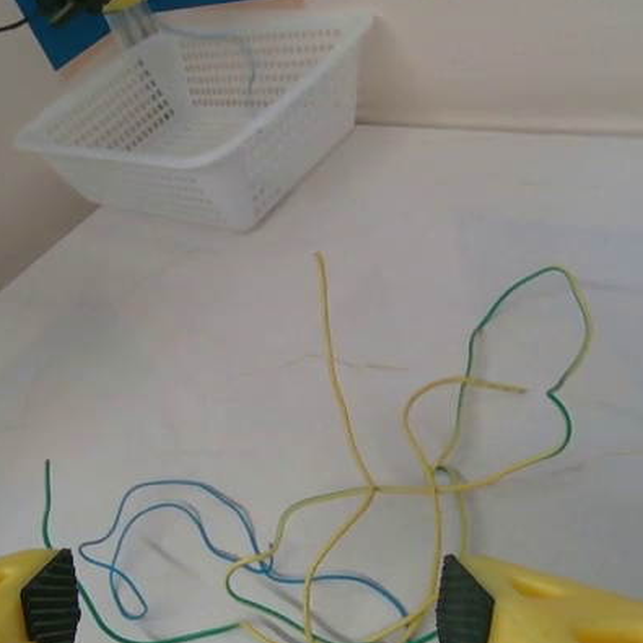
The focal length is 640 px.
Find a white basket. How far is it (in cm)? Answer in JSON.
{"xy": [166, 134], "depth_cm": 76.6}
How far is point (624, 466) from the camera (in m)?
0.325
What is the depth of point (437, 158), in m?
0.578
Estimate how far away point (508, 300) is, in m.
0.430
